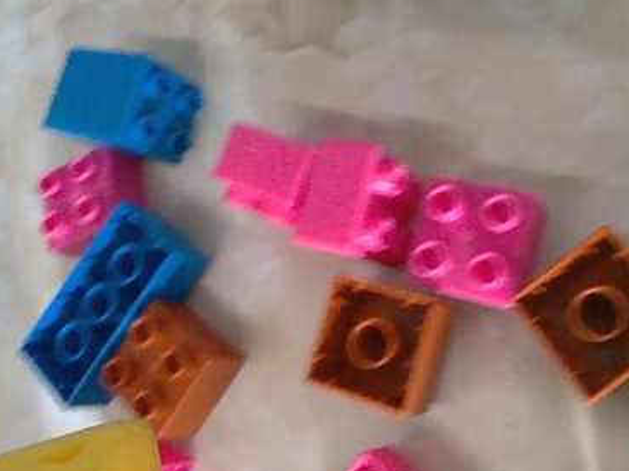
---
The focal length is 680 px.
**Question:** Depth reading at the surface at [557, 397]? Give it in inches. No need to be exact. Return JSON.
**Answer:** {"value_in": 7}

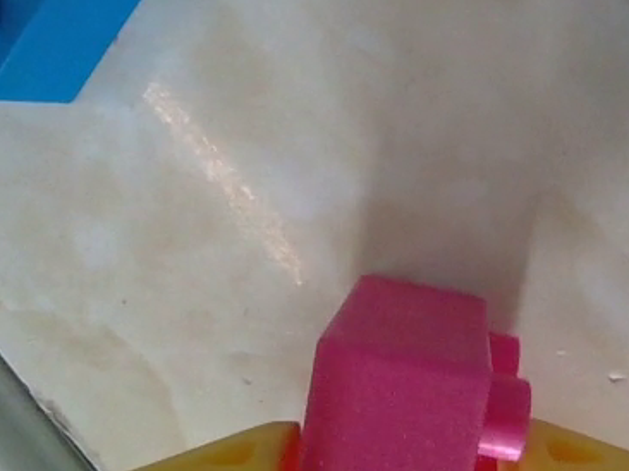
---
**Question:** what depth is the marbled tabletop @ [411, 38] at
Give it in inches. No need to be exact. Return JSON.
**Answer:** {"value_in": 4}

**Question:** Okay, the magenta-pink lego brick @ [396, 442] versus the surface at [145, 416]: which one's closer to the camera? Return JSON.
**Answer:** {"value": "magenta-pink lego brick @ [396, 442]"}

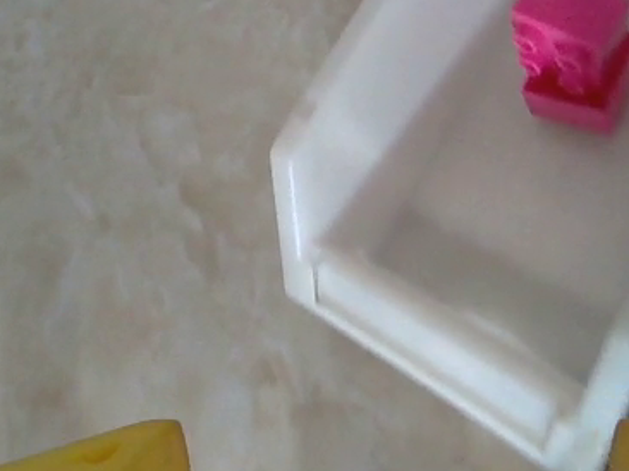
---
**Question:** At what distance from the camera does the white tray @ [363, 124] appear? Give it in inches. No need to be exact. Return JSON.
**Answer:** {"value_in": 9}

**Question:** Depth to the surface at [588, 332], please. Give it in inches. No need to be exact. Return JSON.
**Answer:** {"value_in": 9}

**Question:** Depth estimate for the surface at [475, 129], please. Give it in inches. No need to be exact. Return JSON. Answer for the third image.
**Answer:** {"value_in": 10}

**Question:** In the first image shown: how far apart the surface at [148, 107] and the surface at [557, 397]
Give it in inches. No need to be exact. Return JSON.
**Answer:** {"value_in": 6}

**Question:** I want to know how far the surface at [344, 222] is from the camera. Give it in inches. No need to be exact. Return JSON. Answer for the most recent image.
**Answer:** {"value_in": 9}

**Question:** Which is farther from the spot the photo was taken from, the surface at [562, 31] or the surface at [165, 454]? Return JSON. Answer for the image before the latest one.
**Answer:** {"value": "surface at [165, 454]"}

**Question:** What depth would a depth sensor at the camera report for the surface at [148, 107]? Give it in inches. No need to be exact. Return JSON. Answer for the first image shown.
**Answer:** {"value_in": 10}

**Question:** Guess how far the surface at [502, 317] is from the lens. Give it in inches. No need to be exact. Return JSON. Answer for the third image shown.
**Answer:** {"value_in": 9}

